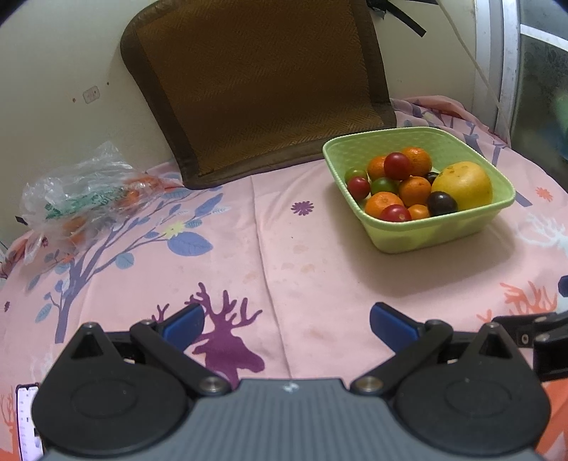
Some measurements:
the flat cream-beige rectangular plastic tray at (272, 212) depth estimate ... Not in the image
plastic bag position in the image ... (77, 192)
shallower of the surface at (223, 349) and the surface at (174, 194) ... The surface at (223, 349)
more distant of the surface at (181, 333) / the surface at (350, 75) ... The surface at (350, 75)
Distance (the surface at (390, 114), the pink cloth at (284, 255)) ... 13.2 inches
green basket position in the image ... (436, 234)
